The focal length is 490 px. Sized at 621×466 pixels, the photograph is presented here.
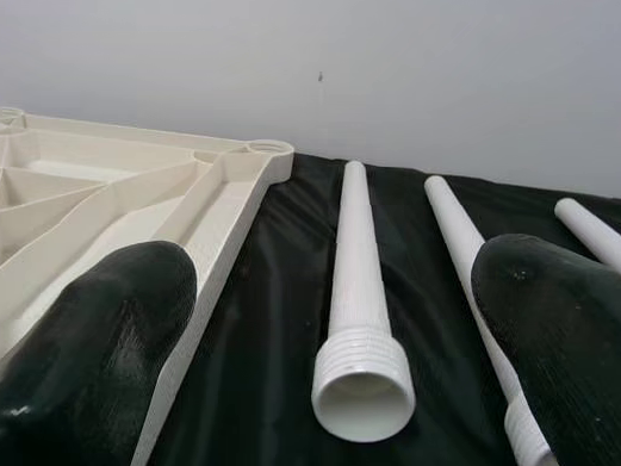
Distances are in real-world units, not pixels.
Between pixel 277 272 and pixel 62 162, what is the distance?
296 mm

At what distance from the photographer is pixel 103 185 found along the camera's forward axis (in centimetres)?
41.5

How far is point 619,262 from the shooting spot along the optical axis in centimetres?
41.4

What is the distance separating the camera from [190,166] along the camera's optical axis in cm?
47.5

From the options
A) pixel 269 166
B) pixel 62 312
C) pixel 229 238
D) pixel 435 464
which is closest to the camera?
pixel 62 312

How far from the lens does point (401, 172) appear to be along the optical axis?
0.60m

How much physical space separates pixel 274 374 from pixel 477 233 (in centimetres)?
23.5

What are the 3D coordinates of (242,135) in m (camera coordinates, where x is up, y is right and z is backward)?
(0.125, -0.086, -0.611)

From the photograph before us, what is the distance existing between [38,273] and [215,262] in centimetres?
11.7

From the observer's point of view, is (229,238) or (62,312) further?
(229,238)

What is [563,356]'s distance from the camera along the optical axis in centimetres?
7.4

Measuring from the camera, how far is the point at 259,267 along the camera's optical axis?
372 millimetres

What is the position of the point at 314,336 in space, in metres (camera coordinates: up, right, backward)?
(-0.064, 0.002, -0.301)

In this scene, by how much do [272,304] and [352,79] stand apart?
1.144 ft

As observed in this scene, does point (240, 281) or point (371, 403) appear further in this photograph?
point (240, 281)

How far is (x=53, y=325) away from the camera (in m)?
0.06

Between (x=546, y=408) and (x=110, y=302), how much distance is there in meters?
0.07

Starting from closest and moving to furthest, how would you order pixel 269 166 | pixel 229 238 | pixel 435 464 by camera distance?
pixel 435 464 < pixel 229 238 < pixel 269 166

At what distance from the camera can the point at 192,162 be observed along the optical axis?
47.8 cm

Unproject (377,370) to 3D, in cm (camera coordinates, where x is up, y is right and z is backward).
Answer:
(-6.1, 3.0, -21.8)

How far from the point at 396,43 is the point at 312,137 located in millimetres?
148

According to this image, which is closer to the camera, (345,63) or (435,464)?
(435,464)

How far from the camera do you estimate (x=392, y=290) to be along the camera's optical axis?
1.189ft
